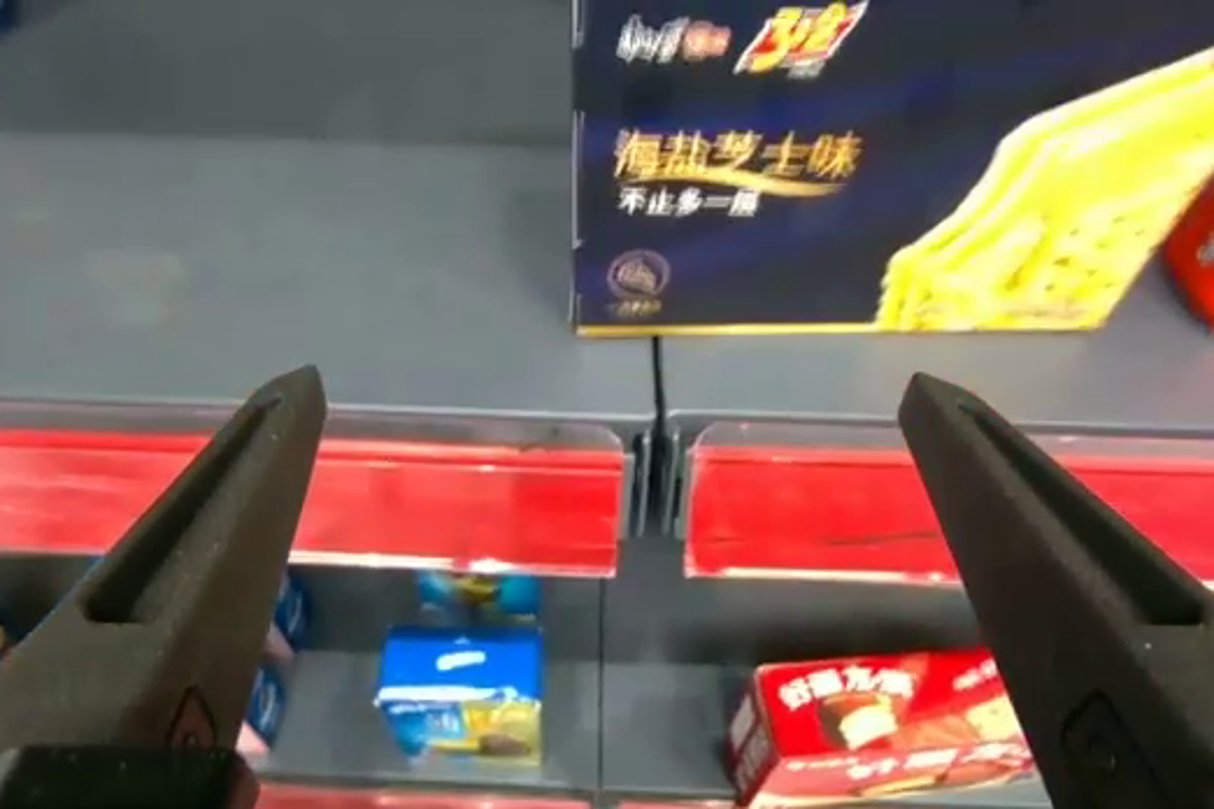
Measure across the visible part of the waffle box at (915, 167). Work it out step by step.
Actual size ≈ 15.9 cm
Edge pixels: (575, 167), (1212, 167)
Size in pixels = 1212 - 575 = 637 px
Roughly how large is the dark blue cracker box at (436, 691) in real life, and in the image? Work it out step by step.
Actual size ≈ 9.4 cm
Edge pixels: (378, 690), (540, 695)
Size in pixels = √((540 - 378)² + (695 - 690)²) = 162 px
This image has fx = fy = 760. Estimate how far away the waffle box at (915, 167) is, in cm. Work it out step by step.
Distance from the camera = focal length · actual size / size in pixels = 760 · 15.9 / 637 = 19.0 cm
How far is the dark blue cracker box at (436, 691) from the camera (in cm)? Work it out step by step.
Distance from the camera = focal length · actual size / size in pixels = 760 · 9.4 / 162 = 44.1 cm
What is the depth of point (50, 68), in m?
0.327
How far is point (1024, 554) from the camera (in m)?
0.091
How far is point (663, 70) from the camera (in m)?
0.170
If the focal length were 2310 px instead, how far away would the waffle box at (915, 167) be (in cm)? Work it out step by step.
Distance from the camera = focal length · actual size / size in pixels = 2310 · 15.9 / 637 = 57.7 cm
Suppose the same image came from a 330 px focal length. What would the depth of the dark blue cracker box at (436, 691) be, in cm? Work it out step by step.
Distance from the camera = focal length · actual size / size in pixels = 330 · 9.4 / 162 = 19.1 cm
